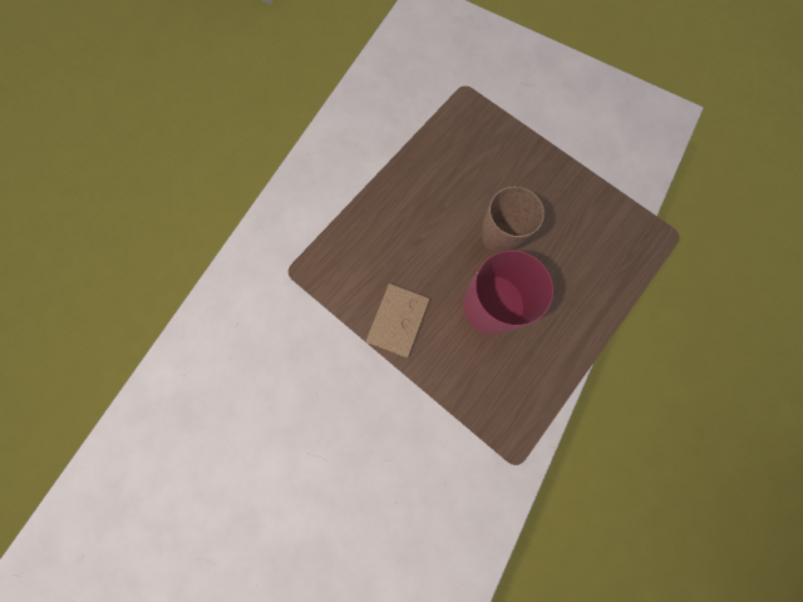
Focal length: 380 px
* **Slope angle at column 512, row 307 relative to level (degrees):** 0 deg
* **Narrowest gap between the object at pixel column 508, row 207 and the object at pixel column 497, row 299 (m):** 0.022 m
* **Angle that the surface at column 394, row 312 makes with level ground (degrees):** 0 deg
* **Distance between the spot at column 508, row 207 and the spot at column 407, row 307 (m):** 0.203 m
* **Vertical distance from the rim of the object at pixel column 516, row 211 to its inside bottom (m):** 0.085 m
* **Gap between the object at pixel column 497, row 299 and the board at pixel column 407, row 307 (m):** 0.049 m
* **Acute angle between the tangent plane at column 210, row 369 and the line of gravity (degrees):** 90 deg
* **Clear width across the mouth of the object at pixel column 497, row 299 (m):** 0.091 m
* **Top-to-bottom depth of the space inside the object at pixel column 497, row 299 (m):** 0.096 m
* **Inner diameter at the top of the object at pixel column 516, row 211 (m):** 0.067 m
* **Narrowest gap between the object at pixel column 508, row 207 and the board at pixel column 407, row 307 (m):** 0.114 m
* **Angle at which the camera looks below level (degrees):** 77 deg
